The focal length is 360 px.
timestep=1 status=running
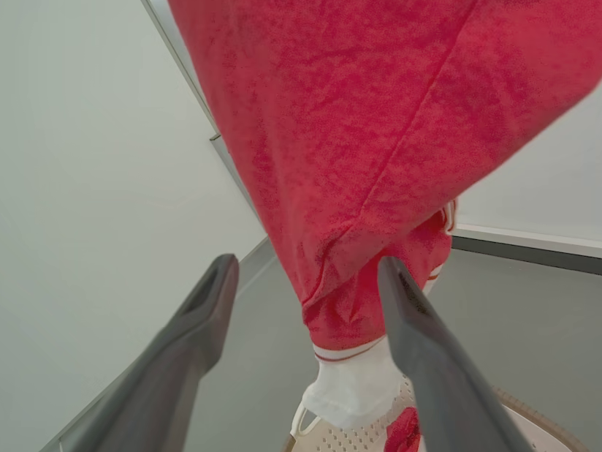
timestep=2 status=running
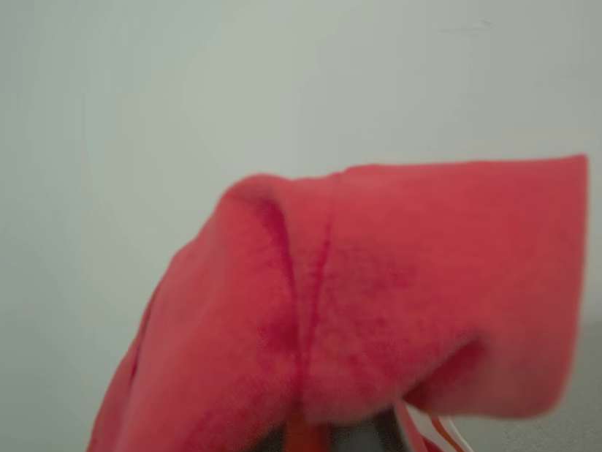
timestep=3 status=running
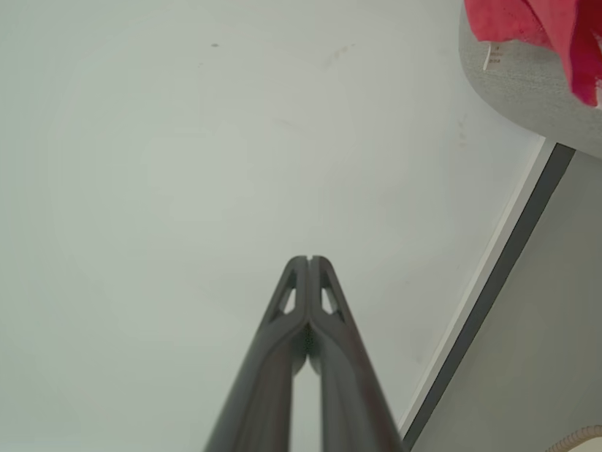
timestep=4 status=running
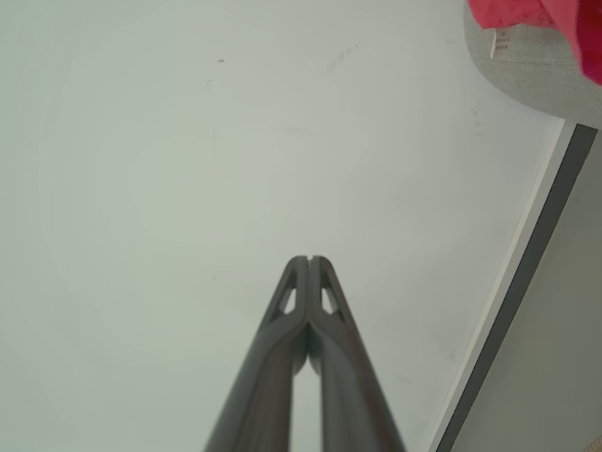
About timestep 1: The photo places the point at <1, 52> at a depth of fifty-seven centimetres.
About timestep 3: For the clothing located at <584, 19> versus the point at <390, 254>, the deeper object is the point at <390, 254>.
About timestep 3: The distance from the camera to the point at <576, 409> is fifty centimetres.
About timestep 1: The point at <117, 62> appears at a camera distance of sixty-eight centimetres.
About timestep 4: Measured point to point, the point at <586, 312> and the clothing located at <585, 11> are sixty centimetres apart.
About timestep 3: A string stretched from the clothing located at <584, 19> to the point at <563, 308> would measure fifty-seven centimetres.
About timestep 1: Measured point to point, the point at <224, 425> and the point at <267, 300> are thirty-two centimetres apart.
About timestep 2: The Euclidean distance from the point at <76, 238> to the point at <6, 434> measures forty-one centimetres.
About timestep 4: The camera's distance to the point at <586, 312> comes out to fifty-five centimetres.
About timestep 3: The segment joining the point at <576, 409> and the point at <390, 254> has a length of thirty-seven centimetres.
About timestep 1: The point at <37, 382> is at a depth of sixty-five centimetres.
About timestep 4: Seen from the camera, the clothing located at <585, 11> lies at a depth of thirteen centimetres.
